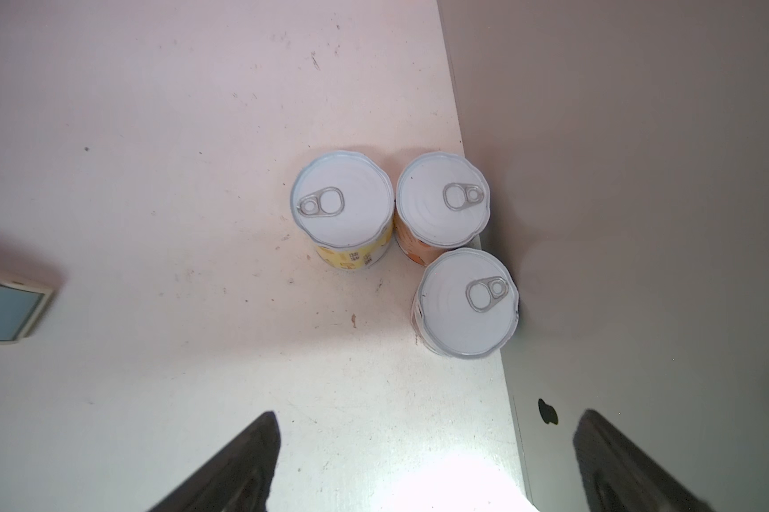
<question>need width of the orange can @ <441, 200>
I need it in cm.</question>
<answer>roughly 7.5 cm</answer>
<question>What distance separates the orange can @ <441, 200> from the yellow can @ <341, 197>, in cm?</question>
<answer>roughly 7.5 cm</answer>
<question>I'd like the distance from the camera to the orange can @ <441, 200>. I need it in cm.</question>
<answer>roughly 22.9 cm</answer>
